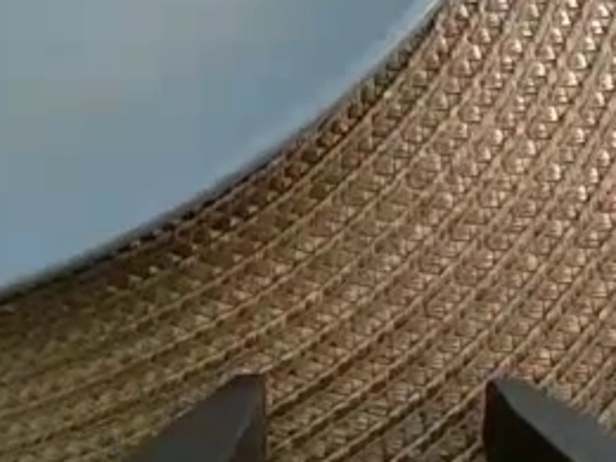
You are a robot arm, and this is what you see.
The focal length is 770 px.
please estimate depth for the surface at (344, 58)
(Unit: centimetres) 11.4
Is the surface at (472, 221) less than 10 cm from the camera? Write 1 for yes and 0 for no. 0
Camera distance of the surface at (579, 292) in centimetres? 11.8
